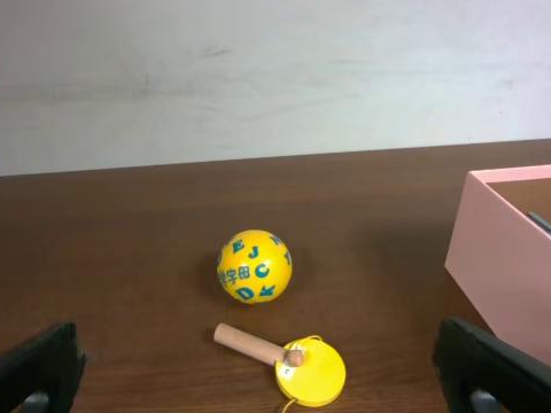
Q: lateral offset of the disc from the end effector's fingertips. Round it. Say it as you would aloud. Right: four centimetres.
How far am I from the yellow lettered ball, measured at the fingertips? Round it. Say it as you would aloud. Twenty-one centimetres.
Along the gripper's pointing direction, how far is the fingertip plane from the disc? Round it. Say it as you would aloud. Eleven centimetres.
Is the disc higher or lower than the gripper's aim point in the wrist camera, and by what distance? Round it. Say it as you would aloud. Down: fifteen centimetres.
